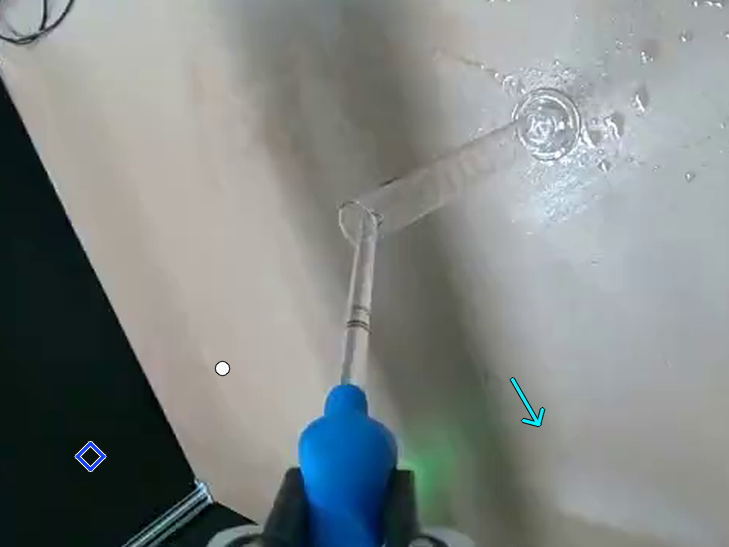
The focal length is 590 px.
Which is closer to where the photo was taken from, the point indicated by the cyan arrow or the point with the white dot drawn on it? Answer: the point indicated by the cyan arrow
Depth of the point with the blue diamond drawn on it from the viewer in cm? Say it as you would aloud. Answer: one hundred thirty-nine centimetres
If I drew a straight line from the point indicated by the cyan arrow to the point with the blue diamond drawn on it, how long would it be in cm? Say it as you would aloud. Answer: one hundred fifteen centimetres
